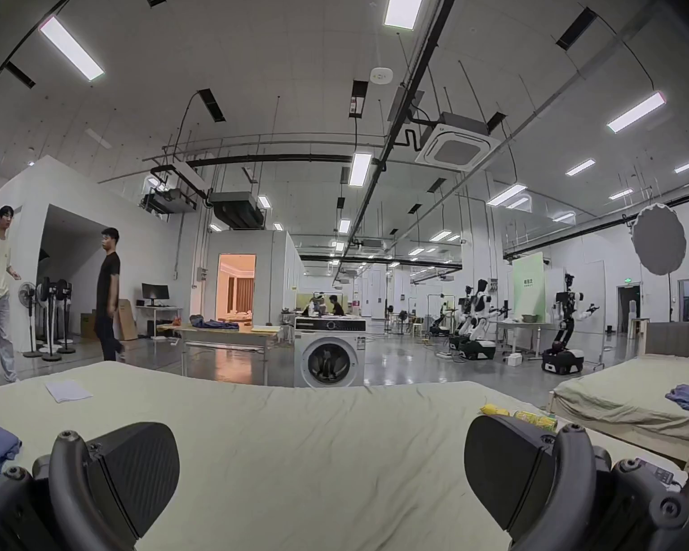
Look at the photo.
Query: Estimate depth: the surface at column 269, row 315.
Result: 6.69m.
Query: Need the farther of the surface at column 110, row 223 and the surface at column 245, row 129 from the camera.
Result: The surface at column 245, row 129.
Query: Estimate depth: the surface at column 350, row 467.
Result: 0.47m.
Query: Find the distance between the surface at column 148, row 238 and the camera.
Result: 4.97m.
Query: depth of the surface at column 479, row 227
Result: 6.93m.
Query: How far away from the viewer does the surface at column 451, row 373 sit?
Result: 3.55m.
